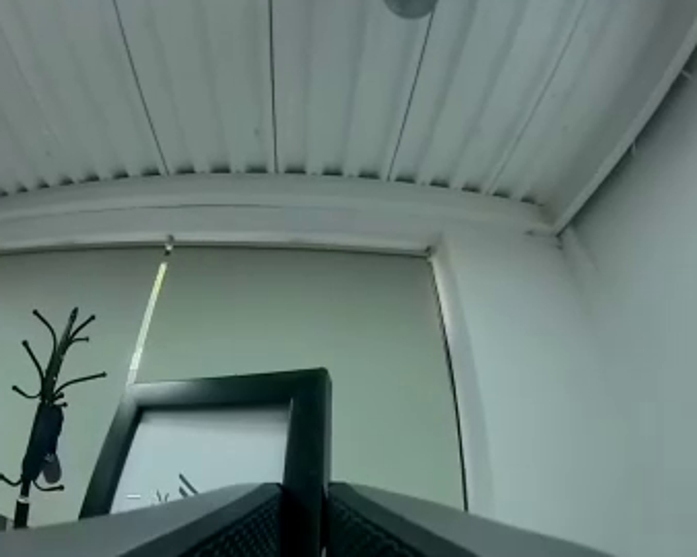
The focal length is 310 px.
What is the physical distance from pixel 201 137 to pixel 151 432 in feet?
6.444

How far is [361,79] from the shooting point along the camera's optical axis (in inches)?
58.25

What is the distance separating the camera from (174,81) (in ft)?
4.511

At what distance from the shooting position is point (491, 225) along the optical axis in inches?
80.18

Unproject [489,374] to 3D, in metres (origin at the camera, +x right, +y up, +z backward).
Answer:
(0.694, -0.443, -1.417)

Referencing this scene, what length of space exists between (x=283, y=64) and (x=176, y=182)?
991 mm

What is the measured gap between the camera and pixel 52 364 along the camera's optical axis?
32.89 inches

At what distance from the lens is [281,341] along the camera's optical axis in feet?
5.170

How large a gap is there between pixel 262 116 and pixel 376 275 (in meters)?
1.124

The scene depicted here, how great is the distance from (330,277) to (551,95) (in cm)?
161.1

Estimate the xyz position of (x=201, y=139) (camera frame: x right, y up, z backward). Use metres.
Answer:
(-0.844, 0.856, -1.680)

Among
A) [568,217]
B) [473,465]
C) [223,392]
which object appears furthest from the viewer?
[568,217]

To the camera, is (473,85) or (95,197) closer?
(473,85)

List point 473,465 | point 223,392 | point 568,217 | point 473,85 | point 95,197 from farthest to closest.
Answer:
point 568,217 → point 95,197 → point 473,85 → point 473,465 → point 223,392

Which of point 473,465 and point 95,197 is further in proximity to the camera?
point 95,197

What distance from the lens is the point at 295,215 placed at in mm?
1900

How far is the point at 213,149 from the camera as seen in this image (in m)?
1.751

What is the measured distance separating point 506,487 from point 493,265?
122.9 cm

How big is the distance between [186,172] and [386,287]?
4.876 ft

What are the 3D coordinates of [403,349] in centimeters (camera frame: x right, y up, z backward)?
(30.1, -37.8, -165.2)

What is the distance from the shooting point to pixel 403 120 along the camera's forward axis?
1.667 meters

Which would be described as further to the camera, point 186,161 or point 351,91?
point 186,161

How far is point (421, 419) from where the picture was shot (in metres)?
1.434
